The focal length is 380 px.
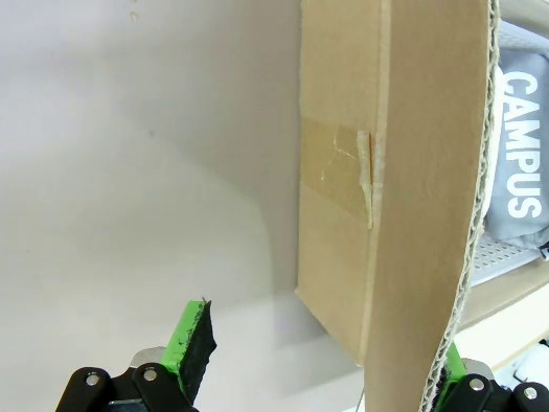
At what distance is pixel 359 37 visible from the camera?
15.8cm

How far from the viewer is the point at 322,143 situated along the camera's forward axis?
224 millimetres

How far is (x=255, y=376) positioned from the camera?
0.332 metres

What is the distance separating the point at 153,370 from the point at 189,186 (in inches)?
6.66

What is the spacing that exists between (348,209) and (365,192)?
0.025 metres

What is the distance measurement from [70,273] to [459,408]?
0.248m

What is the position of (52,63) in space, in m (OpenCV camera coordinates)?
(-0.136, -0.088, 0.194)

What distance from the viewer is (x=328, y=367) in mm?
366

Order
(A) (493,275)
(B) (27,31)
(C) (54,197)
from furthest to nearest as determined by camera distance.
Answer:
(A) (493,275)
(C) (54,197)
(B) (27,31)

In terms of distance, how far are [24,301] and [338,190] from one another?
23.2cm

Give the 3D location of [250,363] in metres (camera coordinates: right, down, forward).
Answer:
(-0.023, 0.142, 0.324)

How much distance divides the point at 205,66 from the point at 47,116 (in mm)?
106

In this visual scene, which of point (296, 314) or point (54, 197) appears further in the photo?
point (296, 314)

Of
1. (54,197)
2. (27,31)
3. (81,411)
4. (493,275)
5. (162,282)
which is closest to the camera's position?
(81,411)

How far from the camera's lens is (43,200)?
21.7cm

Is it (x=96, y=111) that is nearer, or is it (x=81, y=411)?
(x=81, y=411)

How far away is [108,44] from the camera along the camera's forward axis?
0.669 ft

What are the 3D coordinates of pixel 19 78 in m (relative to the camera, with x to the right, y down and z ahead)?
(-0.158, -0.079, 0.188)

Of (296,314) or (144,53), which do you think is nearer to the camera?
(144,53)

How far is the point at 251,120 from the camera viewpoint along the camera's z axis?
0.836 feet

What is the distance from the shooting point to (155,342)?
0.280 meters

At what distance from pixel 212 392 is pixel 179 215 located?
176 millimetres

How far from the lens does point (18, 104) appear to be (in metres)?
0.192
